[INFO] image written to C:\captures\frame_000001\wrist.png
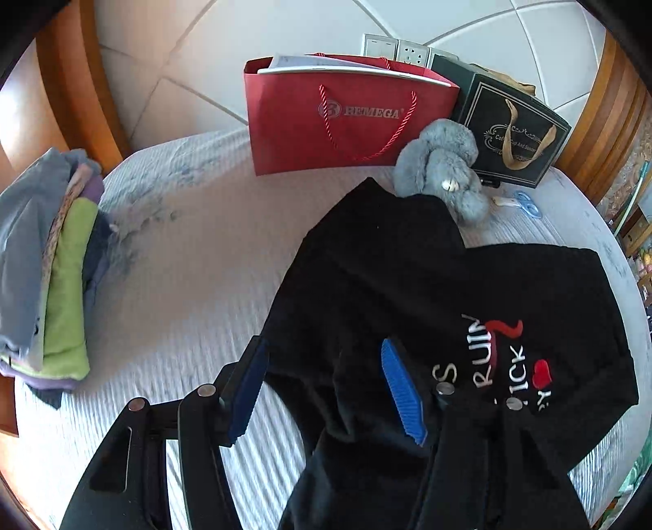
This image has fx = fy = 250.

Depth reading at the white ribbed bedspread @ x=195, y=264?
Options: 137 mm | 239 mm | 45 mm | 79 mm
239 mm
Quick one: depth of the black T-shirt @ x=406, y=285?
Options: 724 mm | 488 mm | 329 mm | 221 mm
221 mm
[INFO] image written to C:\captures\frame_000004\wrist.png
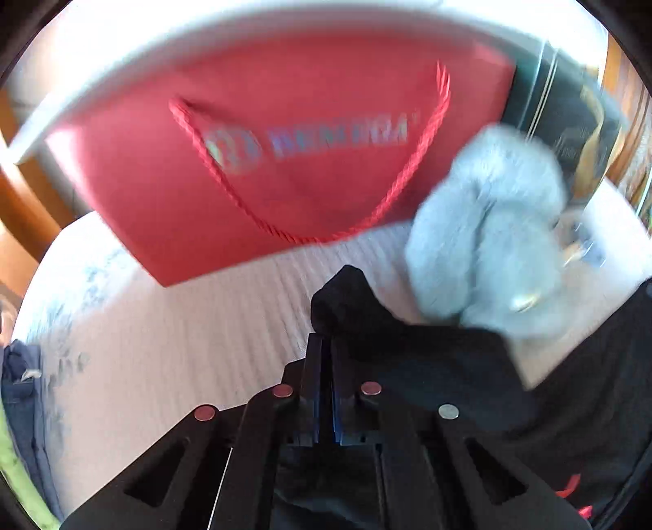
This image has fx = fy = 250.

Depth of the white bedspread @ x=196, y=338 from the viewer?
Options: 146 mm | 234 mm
146 mm
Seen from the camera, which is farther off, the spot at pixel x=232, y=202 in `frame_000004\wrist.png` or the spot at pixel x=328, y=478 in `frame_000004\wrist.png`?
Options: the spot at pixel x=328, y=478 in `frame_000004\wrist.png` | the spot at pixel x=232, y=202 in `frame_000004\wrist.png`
the spot at pixel x=232, y=202 in `frame_000004\wrist.png`
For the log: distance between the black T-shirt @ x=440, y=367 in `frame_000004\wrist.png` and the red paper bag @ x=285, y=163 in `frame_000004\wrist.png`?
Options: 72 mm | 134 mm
134 mm
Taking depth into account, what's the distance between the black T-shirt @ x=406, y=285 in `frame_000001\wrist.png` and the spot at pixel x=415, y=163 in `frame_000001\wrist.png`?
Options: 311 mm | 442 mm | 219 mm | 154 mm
154 mm
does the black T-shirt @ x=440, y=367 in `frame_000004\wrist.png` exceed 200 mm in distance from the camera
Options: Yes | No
No
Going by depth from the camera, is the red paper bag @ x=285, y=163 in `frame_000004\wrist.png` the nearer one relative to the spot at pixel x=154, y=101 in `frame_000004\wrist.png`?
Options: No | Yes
No
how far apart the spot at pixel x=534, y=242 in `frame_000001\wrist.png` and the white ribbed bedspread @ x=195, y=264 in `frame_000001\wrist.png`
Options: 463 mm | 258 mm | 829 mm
463 mm
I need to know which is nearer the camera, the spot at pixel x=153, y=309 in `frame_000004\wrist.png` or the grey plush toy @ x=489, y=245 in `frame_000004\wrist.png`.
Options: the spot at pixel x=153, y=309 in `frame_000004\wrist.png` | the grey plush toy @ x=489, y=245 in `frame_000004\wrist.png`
the grey plush toy @ x=489, y=245 in `frame_000004\wrist.png`
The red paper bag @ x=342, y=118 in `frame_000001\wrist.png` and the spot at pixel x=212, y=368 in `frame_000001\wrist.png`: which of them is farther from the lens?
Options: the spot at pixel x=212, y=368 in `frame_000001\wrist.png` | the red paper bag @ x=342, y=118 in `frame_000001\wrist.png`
the red paper bag @ x=342, y=118 in `frame_000001\wrist.png`
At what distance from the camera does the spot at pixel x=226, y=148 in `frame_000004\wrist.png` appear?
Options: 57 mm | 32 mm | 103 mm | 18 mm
103 mm
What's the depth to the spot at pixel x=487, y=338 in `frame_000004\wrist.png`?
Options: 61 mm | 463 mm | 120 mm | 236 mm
120 mm
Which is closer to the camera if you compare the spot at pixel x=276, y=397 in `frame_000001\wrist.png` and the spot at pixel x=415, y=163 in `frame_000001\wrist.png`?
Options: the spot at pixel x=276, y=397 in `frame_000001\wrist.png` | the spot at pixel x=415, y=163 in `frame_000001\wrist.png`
the spot at pixel x=276, y=397 in `frame_000001\wrist.png`
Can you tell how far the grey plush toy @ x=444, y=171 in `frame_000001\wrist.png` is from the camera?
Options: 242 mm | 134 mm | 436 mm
242 mm
